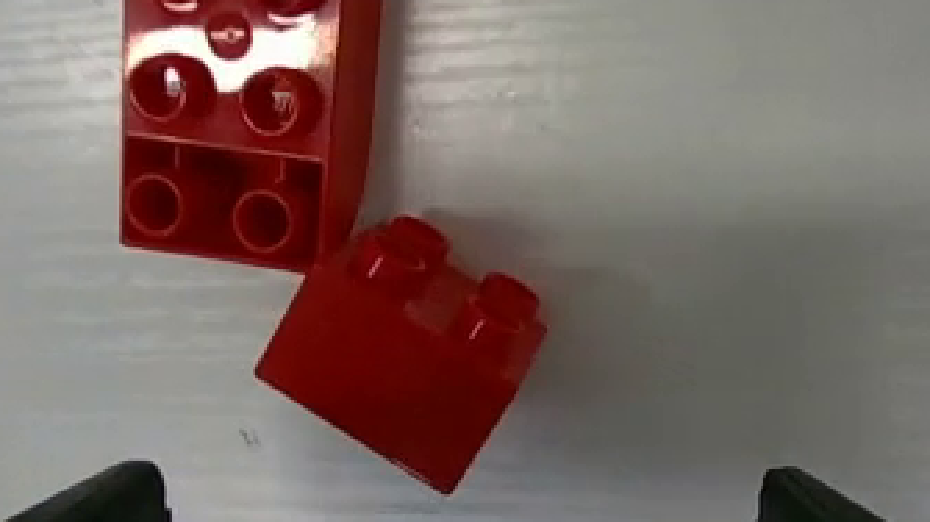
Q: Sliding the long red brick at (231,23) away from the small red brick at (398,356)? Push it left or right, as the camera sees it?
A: Left.
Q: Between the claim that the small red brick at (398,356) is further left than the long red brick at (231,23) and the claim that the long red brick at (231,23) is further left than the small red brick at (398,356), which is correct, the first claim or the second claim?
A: The second claim.
